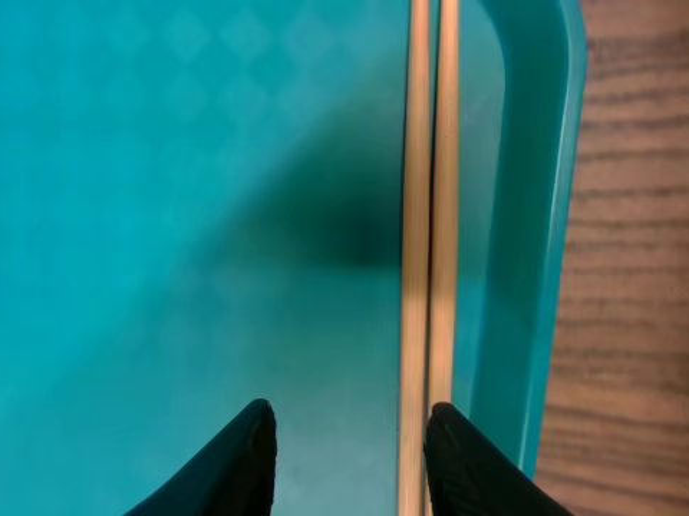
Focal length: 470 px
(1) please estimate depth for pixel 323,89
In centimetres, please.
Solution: 13.2 cm
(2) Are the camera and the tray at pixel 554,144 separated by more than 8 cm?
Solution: yes
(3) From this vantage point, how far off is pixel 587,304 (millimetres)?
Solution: 135 mm
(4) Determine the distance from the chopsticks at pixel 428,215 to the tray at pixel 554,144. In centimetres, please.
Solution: 3.7 cm
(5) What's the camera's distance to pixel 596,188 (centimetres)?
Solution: 13.1 cm
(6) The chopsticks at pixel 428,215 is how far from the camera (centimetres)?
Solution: 13.3 cm
